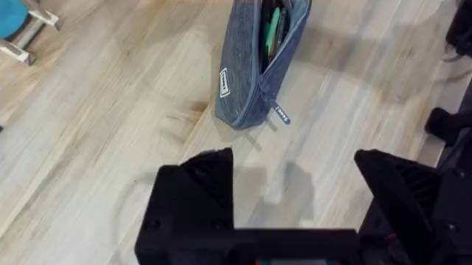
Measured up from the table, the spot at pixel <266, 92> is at 0.08 m.
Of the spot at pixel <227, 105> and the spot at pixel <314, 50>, the spot at pixel <314, 50> is lower.
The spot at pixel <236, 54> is 0.07 m above the table.
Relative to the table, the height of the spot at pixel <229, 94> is 0.05 m.
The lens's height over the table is 0.40 m.
